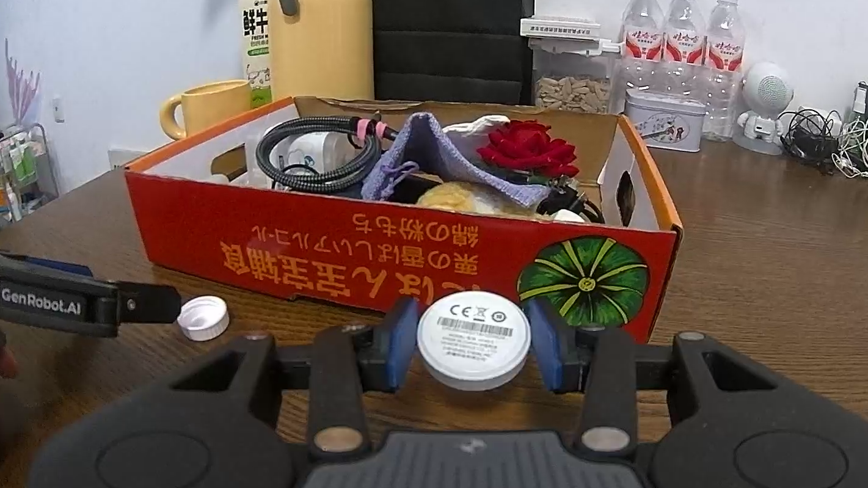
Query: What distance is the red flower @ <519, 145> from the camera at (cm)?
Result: About 25.8 centimeters.
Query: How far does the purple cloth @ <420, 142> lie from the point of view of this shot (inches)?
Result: Around 9.7 inches.
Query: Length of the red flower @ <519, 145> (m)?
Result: Best guess, 0.052 meters.
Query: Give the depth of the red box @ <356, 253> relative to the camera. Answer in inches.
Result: The camera is 8.3 inches from the red box @ <356, 253>.
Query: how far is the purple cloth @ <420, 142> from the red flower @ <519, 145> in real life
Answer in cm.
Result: My estimate is 5.6 centimeters.
